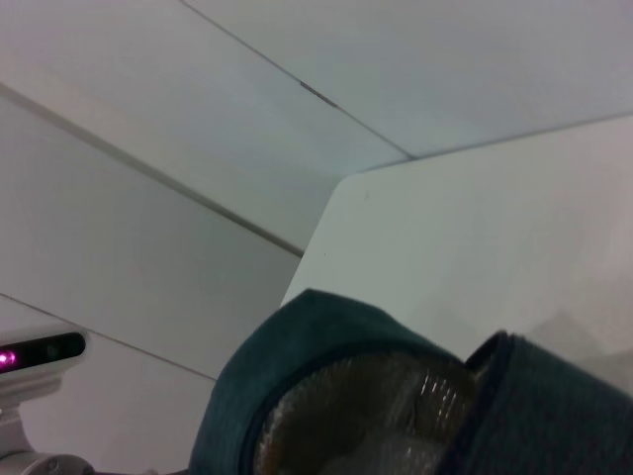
Q1. Let me check the distance from the spot at pixel column 53, row 54 to the spot at pixel column 179, row 244. Measure in mm.
A1. 560

Q2. Let me check the distance from the spot at pixel column 177, row 442 to the spot at pixel column 366, row 203. Measure in mm.
A2. 886

Q3. Let me check the distance from the spot at pixel column 143, row 68 to the spot at pixel column 202, row 253. Measure in mm.
A3. 645

Q4. Checking: how far is the spot at pixel column 177, row 442 from my camera right now in mm?
A4. 1313

Q5. Roughly how much farther back than the spot at pixel column 366, row 203 is the spot at pixel column 179, row 244 in mm?
A5. 586

